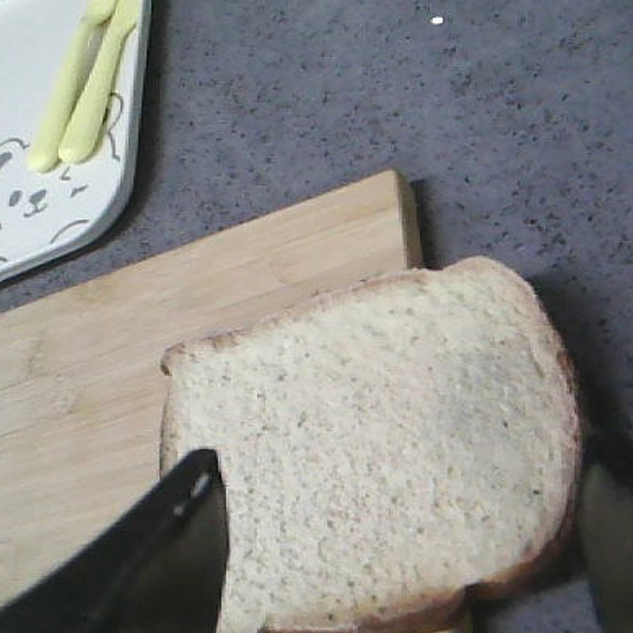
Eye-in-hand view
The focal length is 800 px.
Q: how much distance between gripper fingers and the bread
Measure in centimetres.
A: Around 12.1 cm.
